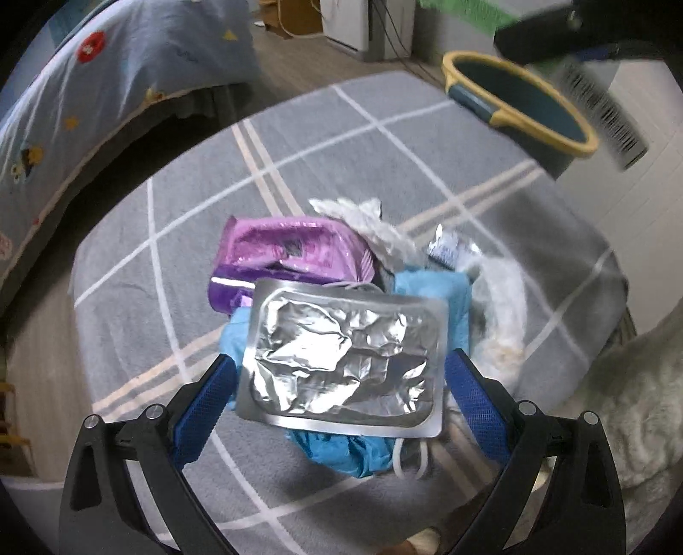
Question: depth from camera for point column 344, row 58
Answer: 76.5 centimeters

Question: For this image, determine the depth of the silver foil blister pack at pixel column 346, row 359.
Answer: 11.1 centimeters

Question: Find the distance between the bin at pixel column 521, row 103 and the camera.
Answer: 31.6 centimeters

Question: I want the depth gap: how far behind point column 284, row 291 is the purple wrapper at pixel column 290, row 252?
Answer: 5.5 centimeters

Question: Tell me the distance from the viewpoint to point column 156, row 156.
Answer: 59.1 centimeters

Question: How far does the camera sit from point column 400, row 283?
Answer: 13.1 centimeters

